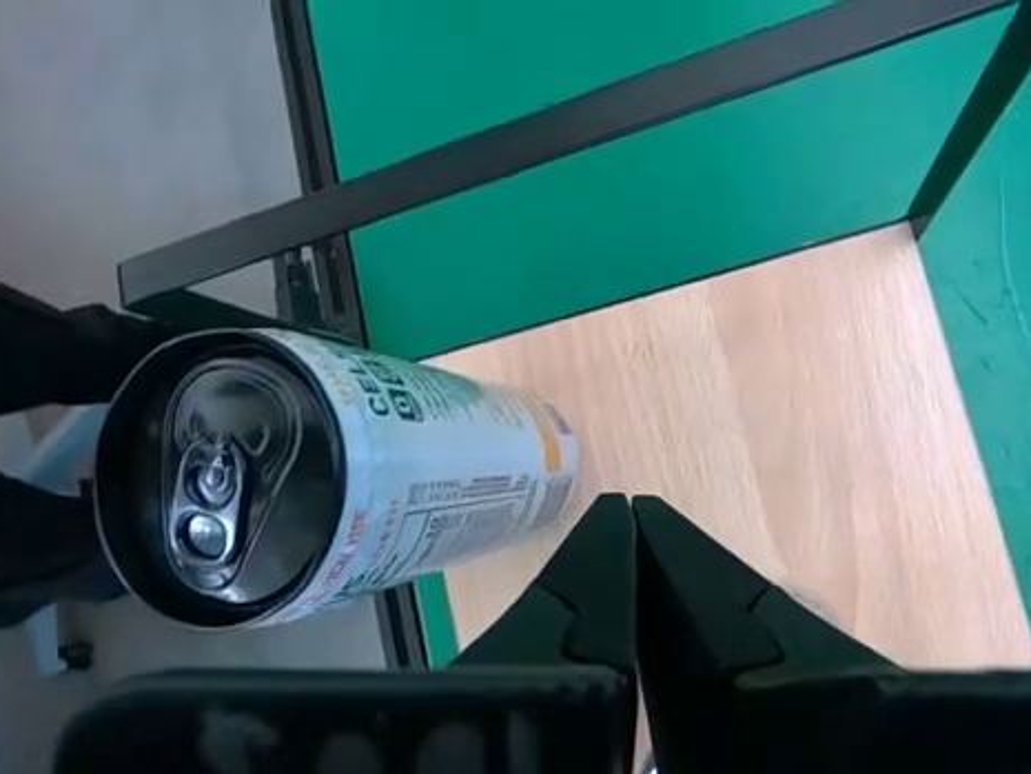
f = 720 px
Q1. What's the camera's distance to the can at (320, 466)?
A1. The depth is 12.1 centimetres.

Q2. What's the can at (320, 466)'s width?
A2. 4.8 centimetres wide.

